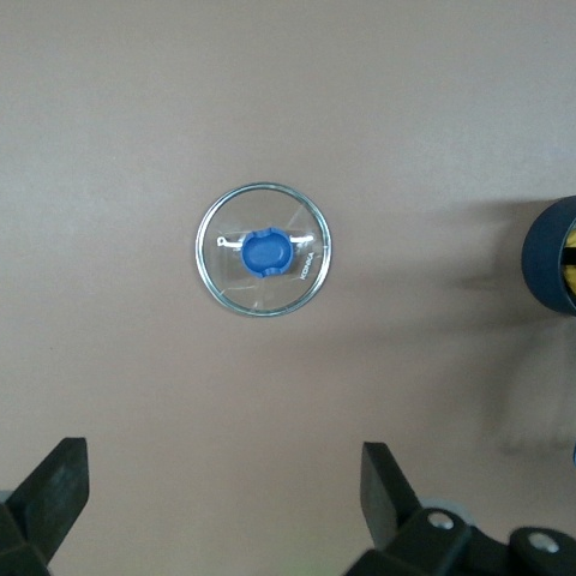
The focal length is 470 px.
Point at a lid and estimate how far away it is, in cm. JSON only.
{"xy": [263, 249], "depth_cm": 54.5}
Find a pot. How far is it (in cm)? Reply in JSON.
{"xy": [557, 258], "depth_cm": 53.8}
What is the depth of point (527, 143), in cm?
59.5
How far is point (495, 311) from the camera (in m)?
0.623
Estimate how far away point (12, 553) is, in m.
0.088
